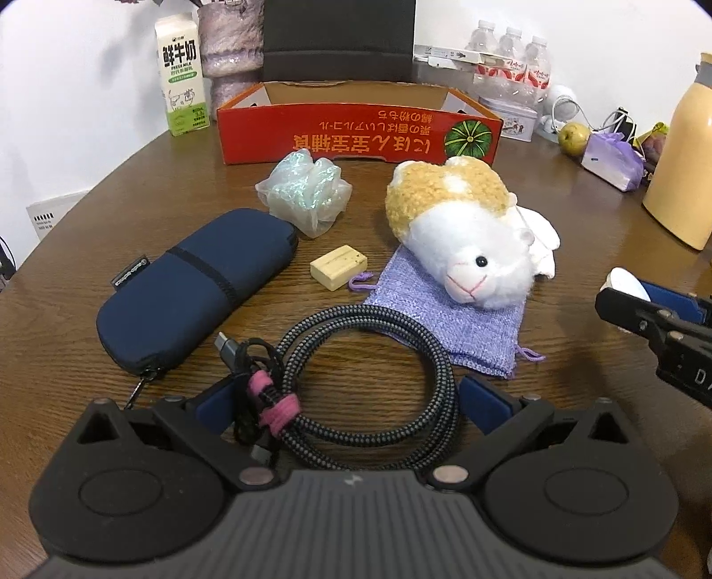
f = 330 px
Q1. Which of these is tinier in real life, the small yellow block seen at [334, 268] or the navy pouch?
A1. small yellow block

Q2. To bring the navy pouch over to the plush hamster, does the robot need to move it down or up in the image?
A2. up

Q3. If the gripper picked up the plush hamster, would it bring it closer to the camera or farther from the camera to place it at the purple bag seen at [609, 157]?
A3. farther

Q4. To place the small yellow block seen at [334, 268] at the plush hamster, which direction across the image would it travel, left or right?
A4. right

